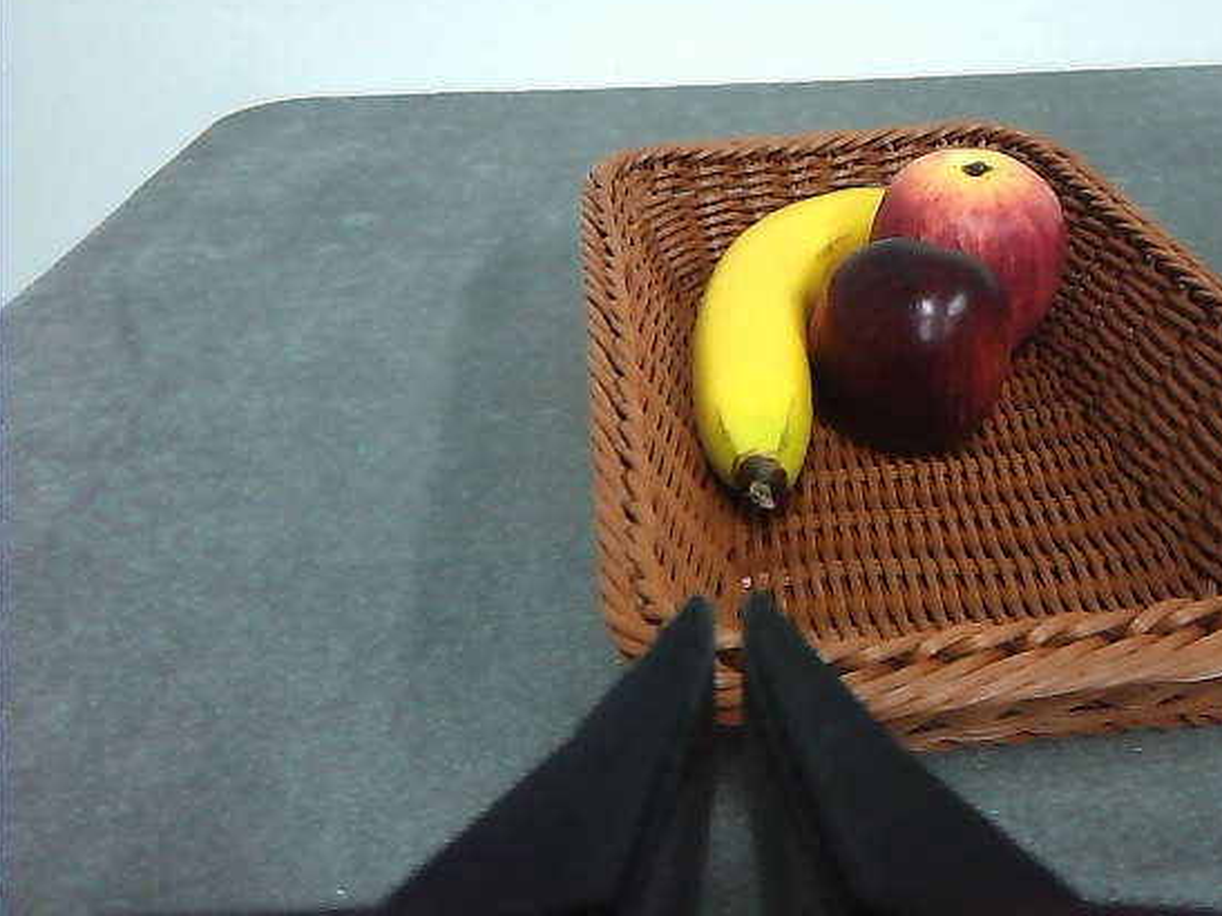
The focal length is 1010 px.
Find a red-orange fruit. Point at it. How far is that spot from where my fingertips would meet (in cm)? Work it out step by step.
Where the fingertips would meet: at (737, 624), depth ~ 12.3 cm
Red-orange fruit: at (981, 220), depth ~ 33.6 cm
Ahead = object depth - fingertip depth = 33.6 - 12.3 = 21.3 cm
Right of the fingertips ~ 8.3 cm
Down from the fingertips ~ -8.3 cm
Straight-line distance = sqrt(ahead**2 + right**2 + down**2) = sqrt(21.3**2 + 8.3**2 + (-8.3)**2) = 24.3 cm
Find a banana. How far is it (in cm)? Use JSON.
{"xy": [758, 347], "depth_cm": 30.9}
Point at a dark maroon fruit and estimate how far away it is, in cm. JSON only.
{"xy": [912, 342], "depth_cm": 29.6}
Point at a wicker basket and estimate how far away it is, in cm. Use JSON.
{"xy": [1160, 492], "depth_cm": 30.1}
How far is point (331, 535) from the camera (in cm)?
31.5
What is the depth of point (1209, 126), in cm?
61.7
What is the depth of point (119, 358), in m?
0.41
